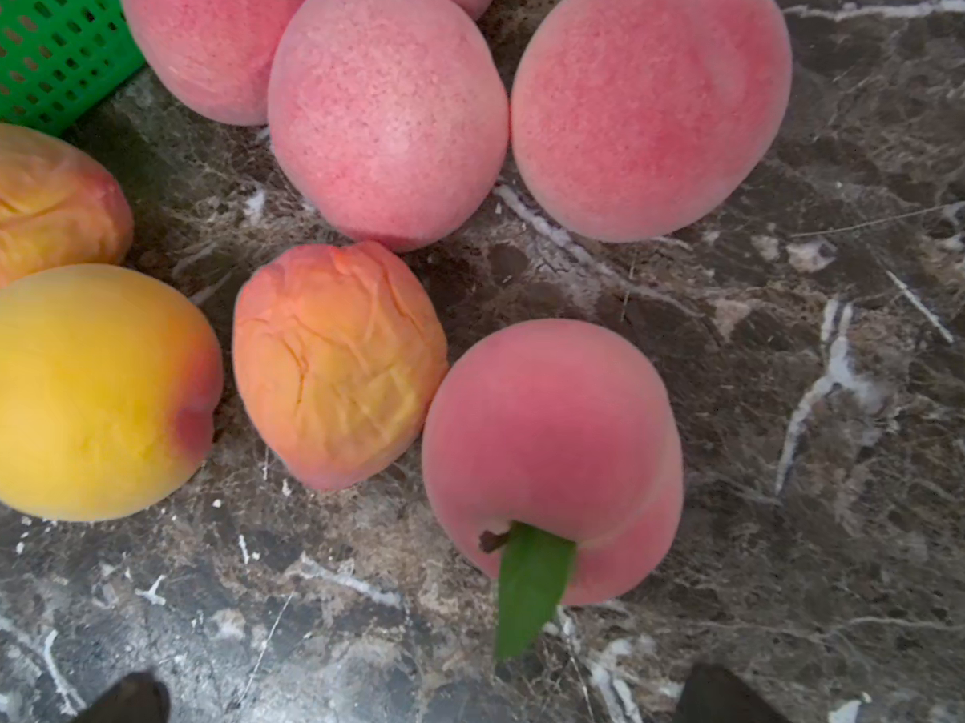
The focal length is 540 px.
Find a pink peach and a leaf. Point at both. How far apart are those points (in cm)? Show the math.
Pink peach: pixel (656, 67), depth: about 14.4 cm
Leaf: pixel (538, 555), depth: about 13.6 cm
Difference in the image plane: about 12.3 cm
Depth difference = 14.4 - 13.6 = 0.8 cm
Straight-line distance = sqrt(difference in the image plane^2 + depth difference^2) = sqrt(12.3^2 + 0.8^2) = 12.3 cm
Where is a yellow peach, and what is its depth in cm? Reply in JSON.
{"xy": [89, 355], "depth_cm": 15.9}
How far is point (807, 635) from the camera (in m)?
0.182
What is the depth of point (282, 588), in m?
0.210
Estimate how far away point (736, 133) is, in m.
0.151
